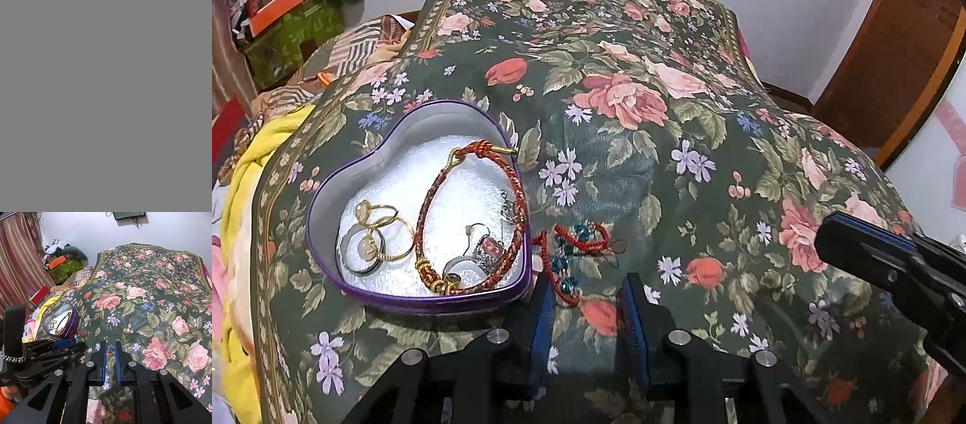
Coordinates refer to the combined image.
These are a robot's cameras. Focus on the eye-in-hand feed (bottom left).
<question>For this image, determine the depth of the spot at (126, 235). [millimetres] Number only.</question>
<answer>1000</answer>
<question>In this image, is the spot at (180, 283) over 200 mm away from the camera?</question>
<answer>yes</answer>
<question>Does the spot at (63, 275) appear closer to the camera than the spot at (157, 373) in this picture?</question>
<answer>no</answer>
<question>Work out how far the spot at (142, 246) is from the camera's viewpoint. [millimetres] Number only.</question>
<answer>567</answer>
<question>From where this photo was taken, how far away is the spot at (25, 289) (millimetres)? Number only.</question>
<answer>1260</answer>
